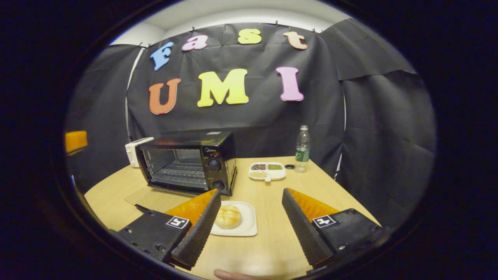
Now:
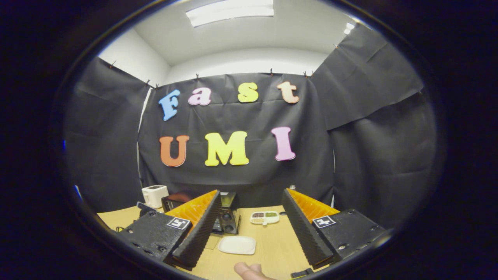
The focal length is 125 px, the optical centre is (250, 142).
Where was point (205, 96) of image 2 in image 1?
[201, 41]
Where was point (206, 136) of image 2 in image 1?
[200, 76]
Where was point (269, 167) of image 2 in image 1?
[273, 108]
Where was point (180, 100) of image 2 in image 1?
[173, 49]
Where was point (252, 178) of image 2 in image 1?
[252, 121]
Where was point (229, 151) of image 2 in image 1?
[225, 89]
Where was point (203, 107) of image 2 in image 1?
[198, 50]
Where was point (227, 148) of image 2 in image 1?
[224, 86]
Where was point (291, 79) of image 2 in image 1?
[299, 31]
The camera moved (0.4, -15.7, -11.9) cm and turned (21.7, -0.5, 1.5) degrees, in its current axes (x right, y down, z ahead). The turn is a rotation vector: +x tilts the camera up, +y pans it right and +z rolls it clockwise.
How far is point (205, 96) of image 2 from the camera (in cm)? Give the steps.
Same point in image 1: (201, 41)
Lens distortion: too large to triangulate
Depth ≈ 103.3 cm
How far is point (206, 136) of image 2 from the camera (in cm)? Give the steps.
Same point in image 1: (200, 76)
Lens distortion: too large to triangulate
Depth ≈ 97.4 cm
